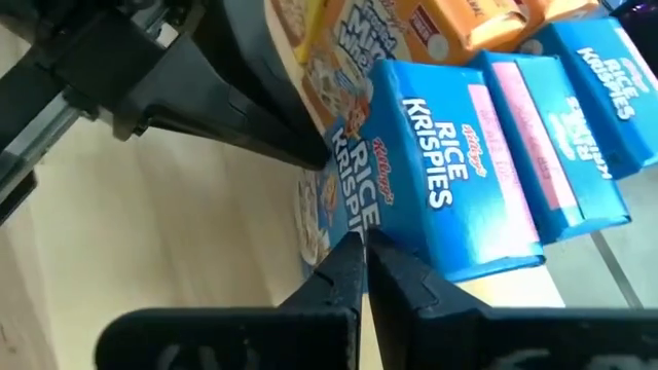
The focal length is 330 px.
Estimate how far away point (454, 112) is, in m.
0.109
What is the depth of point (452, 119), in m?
0.108
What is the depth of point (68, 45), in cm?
8.6
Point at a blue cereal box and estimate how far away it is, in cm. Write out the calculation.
Location: (577, 205)
Edges: (516, 54), (587, 233)
Size in the image = √((587 - 516)² + (233 - 54)²) = 193 px
Physical size ≈ 7.0 cm
Depth = focal length · physical size / size in the image = 330 · 7.0 / 193 = 12.0 cm
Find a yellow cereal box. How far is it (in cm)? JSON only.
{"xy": [300, 14], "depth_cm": 21.1}
